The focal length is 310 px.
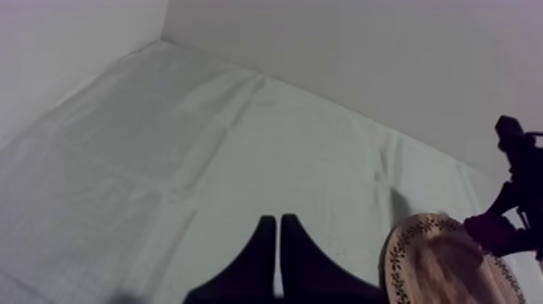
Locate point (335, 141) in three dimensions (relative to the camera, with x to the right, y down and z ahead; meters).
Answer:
(0.109, -0.023, 0.525)

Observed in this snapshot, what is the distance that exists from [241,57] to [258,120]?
20.4 centimetres

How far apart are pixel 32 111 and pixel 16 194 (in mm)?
159

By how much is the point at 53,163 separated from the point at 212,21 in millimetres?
441

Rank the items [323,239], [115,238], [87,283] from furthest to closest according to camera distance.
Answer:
[323,239] > [115,238] > [87,283]

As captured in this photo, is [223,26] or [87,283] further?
[223,26]

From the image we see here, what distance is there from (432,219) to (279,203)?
0.767 feet

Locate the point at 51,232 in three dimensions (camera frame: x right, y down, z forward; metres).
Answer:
(-0.231, 0.082, 0.261)

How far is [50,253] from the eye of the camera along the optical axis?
0.797 ft

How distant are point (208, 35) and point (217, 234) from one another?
18.60 inches

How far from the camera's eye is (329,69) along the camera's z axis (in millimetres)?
609

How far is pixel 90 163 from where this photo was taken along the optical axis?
1.136ft

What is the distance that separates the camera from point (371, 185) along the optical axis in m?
0.455

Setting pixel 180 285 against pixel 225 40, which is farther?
pixel 225 40

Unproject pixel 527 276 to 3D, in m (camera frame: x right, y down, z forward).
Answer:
(0.439, 0.209, 0.371)

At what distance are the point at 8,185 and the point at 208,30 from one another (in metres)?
0.500

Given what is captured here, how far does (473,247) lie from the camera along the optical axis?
387mm

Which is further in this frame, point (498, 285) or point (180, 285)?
point (498, 285)

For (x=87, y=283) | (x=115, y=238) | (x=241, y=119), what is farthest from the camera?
(x=241, y=119)

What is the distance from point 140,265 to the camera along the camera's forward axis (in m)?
0.267

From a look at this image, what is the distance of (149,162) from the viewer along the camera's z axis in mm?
376

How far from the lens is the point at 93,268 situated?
0.816ft

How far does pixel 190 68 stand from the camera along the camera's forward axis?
1.930 feet
